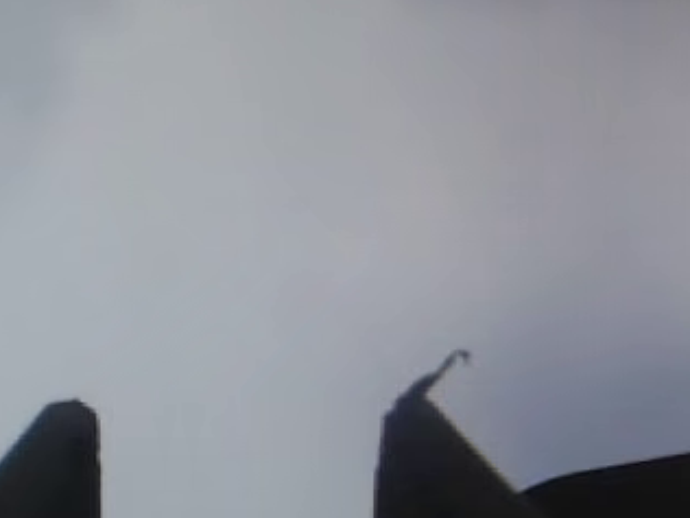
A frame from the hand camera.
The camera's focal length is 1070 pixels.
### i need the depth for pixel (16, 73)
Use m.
approx. 0.24 metres

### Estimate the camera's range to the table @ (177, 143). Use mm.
approx. 251 millimetres

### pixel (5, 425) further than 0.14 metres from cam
yes

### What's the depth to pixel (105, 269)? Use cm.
approx. 26 centimetres

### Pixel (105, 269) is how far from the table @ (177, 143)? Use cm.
approx. 4 centimetres

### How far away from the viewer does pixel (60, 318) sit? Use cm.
approx. 26 centimetres

